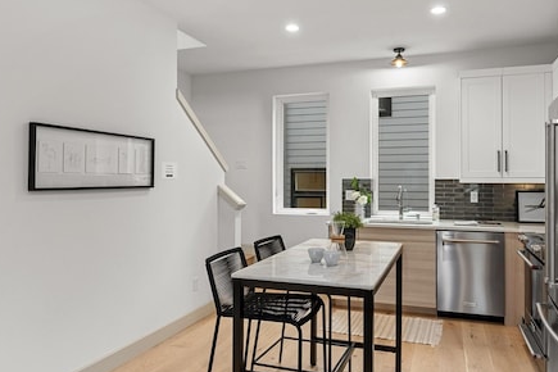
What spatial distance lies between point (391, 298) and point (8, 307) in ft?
10.4

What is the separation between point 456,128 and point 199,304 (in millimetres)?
3130

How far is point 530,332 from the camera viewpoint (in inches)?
119

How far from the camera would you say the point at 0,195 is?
7.67 ft

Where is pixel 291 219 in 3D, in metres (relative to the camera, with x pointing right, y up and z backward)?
(0.16, -0.41, -5.19)

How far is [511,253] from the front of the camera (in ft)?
12.3

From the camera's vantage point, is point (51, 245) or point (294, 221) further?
point (294, 221)

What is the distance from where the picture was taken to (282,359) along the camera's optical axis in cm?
315

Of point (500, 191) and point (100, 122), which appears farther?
point (500, 191)

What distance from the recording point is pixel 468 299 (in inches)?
155

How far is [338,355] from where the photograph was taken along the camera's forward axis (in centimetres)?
319

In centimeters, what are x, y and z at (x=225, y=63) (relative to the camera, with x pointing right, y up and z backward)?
(-60, 139, -503)

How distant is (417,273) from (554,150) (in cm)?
230

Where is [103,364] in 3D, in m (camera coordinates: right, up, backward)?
(-1.15, -1.18, -2.96)

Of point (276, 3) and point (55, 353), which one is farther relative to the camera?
point (276, 3)

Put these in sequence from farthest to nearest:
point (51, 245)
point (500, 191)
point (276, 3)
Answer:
point (500, 191)
point (276, 3)
point (51, 245)

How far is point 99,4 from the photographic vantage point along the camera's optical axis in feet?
9.62

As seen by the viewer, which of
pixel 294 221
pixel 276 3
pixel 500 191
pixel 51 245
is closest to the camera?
pixel 51 245

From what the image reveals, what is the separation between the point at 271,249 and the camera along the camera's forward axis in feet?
9.40

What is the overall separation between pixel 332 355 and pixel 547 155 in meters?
1.99

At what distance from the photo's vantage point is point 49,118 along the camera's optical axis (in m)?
2.59

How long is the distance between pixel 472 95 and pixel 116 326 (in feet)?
12.2

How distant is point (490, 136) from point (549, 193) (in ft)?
7.08
